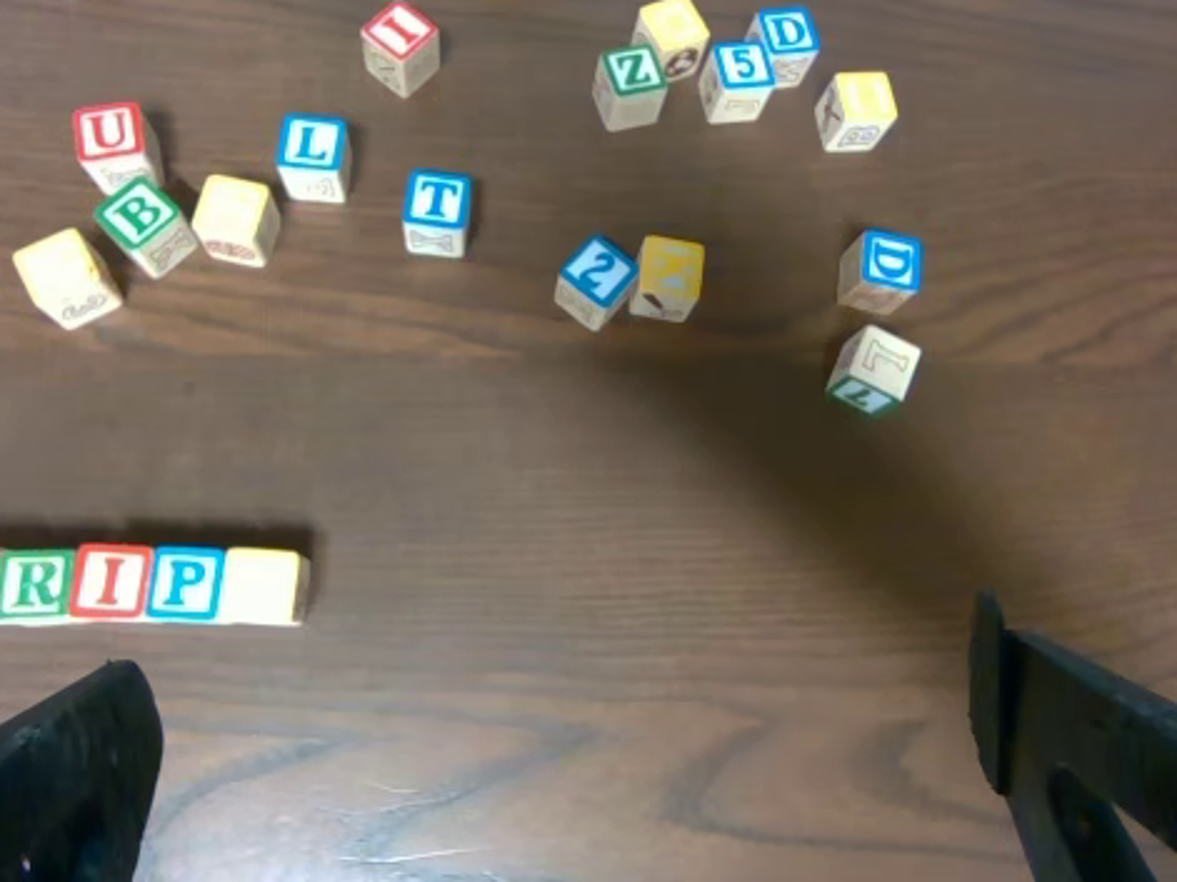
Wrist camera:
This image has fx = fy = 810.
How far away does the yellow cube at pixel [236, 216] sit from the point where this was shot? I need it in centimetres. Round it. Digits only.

38

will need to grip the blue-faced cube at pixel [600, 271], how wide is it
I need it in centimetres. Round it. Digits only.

3

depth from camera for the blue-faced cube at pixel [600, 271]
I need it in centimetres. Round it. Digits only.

39

